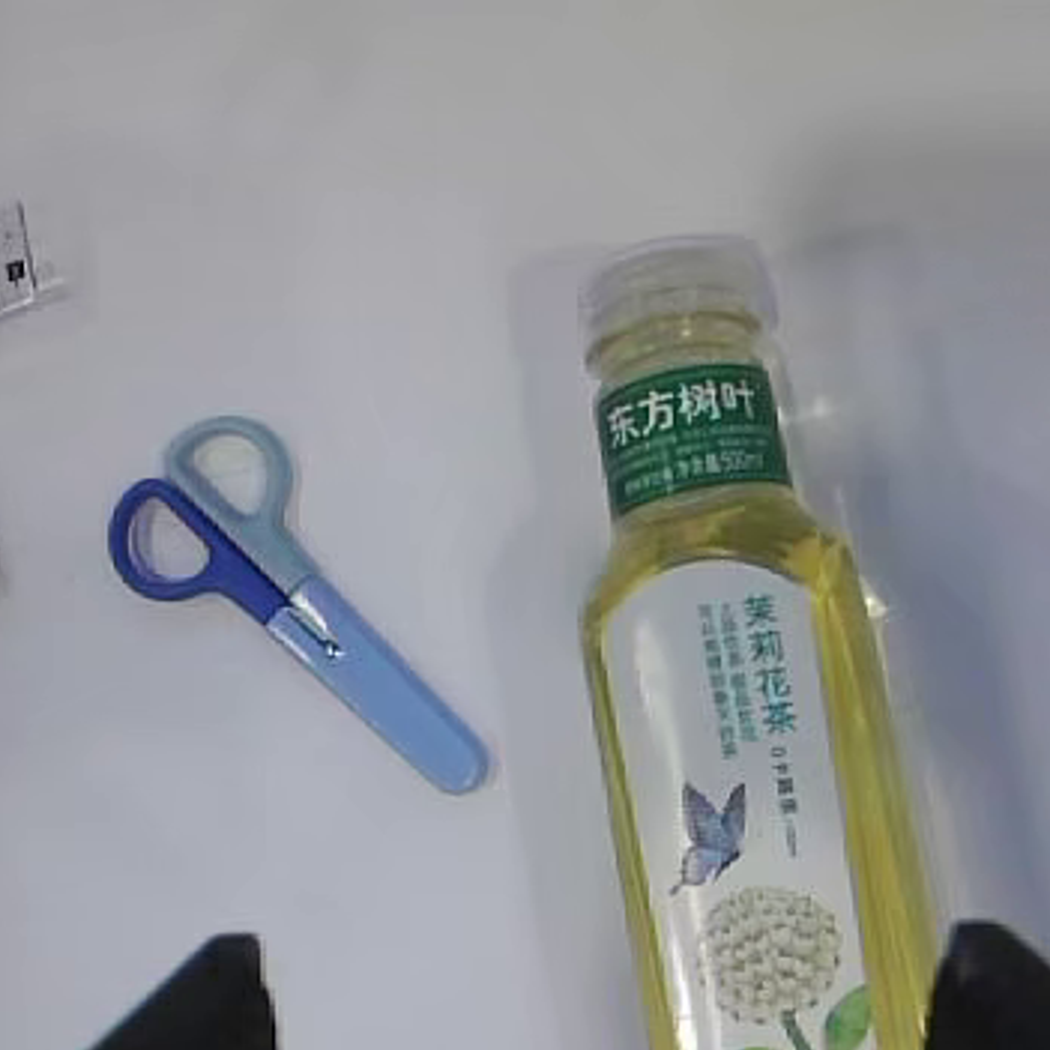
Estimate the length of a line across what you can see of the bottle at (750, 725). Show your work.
Real size: about 5.9 cm
Endpoints: (602, 750), (885, 704)
Size in the image = sqrt((885 - 602)^2 + (750 - 704)^2) = 287 px
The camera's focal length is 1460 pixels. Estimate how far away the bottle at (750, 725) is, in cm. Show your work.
Depth = focal length * real size / size in the image = 1460 * 5.9 / 287 = 30.0 cm
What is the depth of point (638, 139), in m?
0.38
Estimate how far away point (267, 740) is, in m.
0.38
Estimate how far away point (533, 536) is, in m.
0.37
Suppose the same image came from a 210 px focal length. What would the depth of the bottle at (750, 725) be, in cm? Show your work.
Depth = focal length * real size / size in the image = 210 * 5.9 / 287 = 4.3 cm
